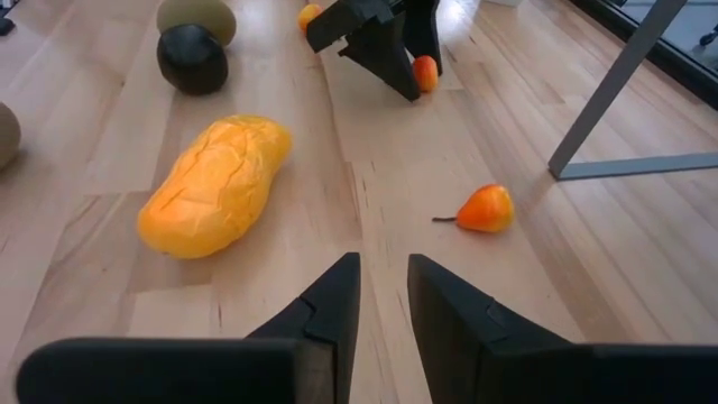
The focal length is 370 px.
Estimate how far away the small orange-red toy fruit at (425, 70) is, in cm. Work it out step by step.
Real span ≈ 3.2 cm
Opposite edges: (422, 56), (430, 89)
Apparent span = sqrt((430 - 422)^2 + (89 - 56)^2) = 34 px
Distance = focal length * real span / apparent span = 370 * 3.2 / 34 = 34.8 cm
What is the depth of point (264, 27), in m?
0.418
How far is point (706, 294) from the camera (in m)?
0.228
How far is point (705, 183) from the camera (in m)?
0.295
